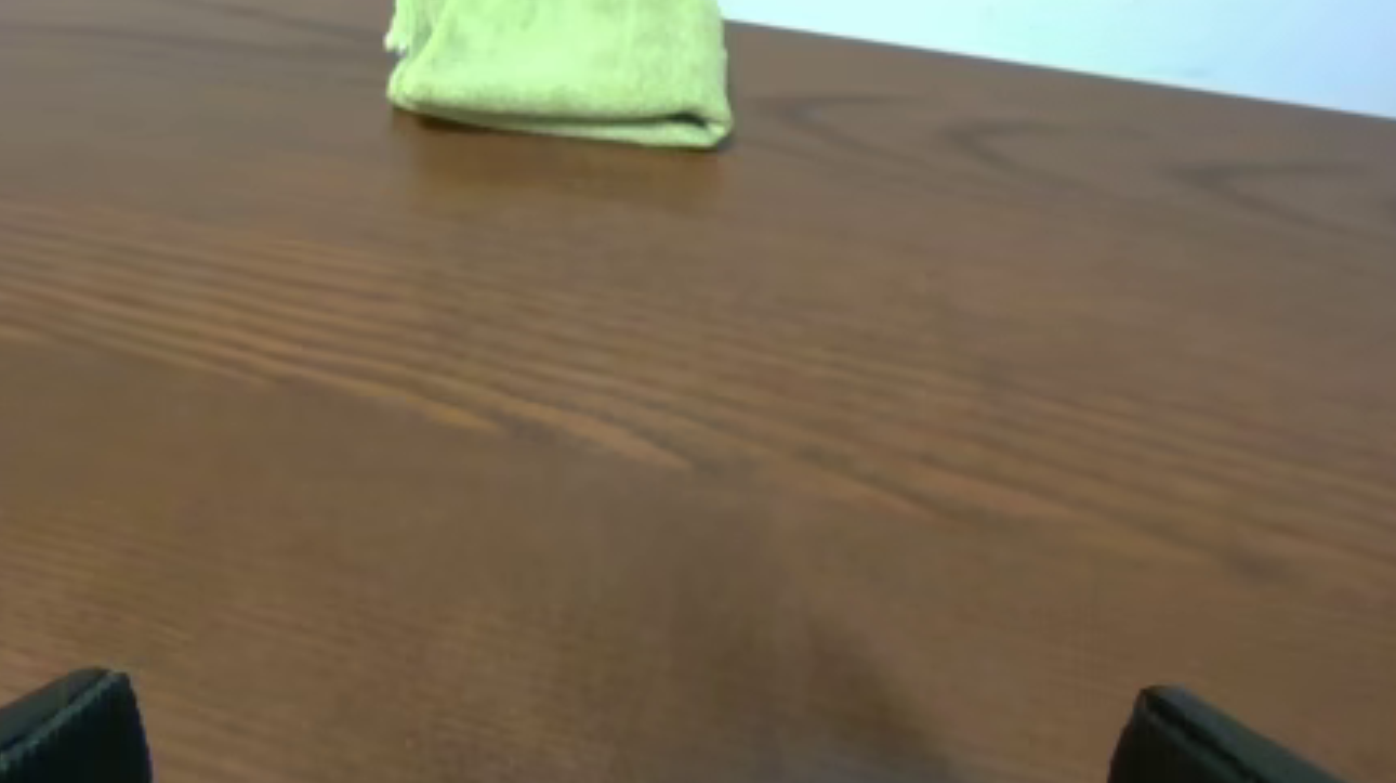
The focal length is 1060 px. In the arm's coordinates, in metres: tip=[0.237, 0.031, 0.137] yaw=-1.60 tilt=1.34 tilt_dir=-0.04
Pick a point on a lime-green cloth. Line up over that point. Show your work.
Lime-green cloth: pixel (553, 47)
Where the gripper would land: below the picture
Error right in the picture ~ -0.025 m
Error up in the picture ~ 0.401 m
Picture right, in the arm's axes = (cos(yaw), sin(yaw)) = (cos(-1.60), sin(-1.60)) = (-0.029, -1.000)
Picture up, in the arm's axes = (-sin(yaw), cos(yaw)) = (1.000, -0.029)
Move = error right * picture right + error up * picture up = -0.025 * (-0.029, -1.000) + 0.401 * (1.000, -0.029) = (0.402, 0.013) m
Goal = tip + move = (0.237, 0.031) + (0.402, 0.013) = (0.639, 0.044) m
Length of the move = sqrt(0.402**2 + 0.013**2) = 0.402 m
Already lined up (within 0.02 m)? 0.402 >= 0.02, so no
